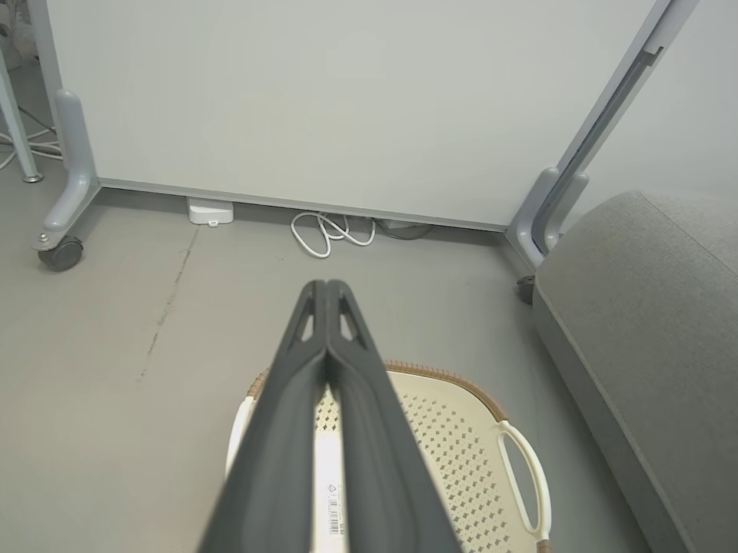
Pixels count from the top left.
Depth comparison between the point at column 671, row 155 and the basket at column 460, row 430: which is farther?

the point at column 671, row 155

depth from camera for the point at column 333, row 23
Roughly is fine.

57 centimeters

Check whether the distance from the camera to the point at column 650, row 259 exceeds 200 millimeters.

yep

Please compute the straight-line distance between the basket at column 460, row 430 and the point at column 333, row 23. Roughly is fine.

62 centimeters

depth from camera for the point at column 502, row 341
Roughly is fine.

75 centimeters

